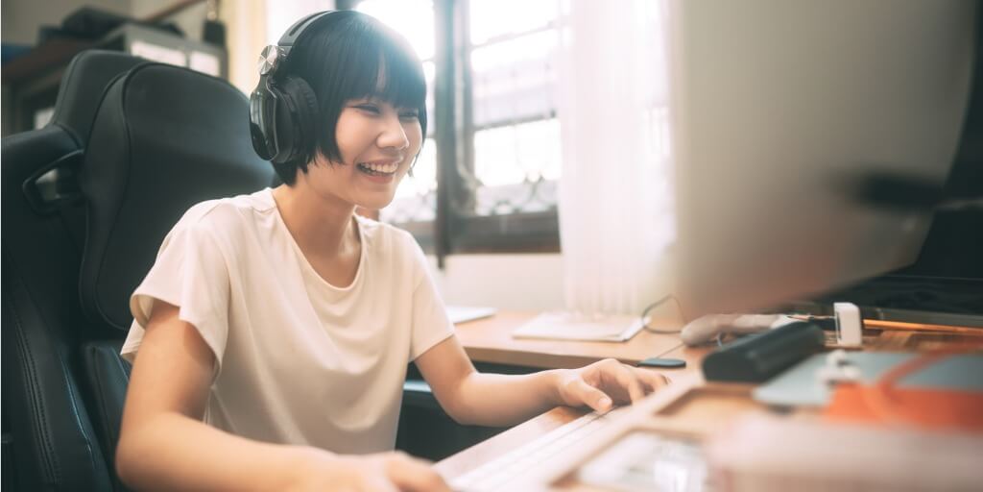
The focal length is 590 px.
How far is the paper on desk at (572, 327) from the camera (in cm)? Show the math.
Edges: (523, 324), (642, 329)
True size: about 24.8 cm
Apparent size = sqrt((642 - 523)^2 + (329 - 324)^2) = 119 px
Depth = focal length * true size / apparent size = 590 * 24.8 / 119 = 123.0 cm
